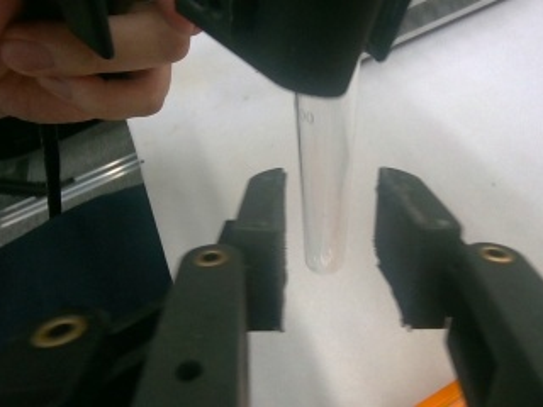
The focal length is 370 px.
- camera range gap the spot at pixel (255, 353) over the spot at pixel (75, 109): 3 centimetres
- the spot at pixel (292, 241)/the spot at pixel (299, 353) farther from lens: the spot at pixel (292, 241)
- viewer distance to the spot at pixel (399, 270): 8 centimetres
- the spot at pixel (31, 353) distance from viewpoint: 6 centimetres
- the spot at pixel (206, 367) observed depth: 5 centimetres
- the spot at pixel (206, 367)–the spot at pixel (299, 353) distance: 16 centimetres
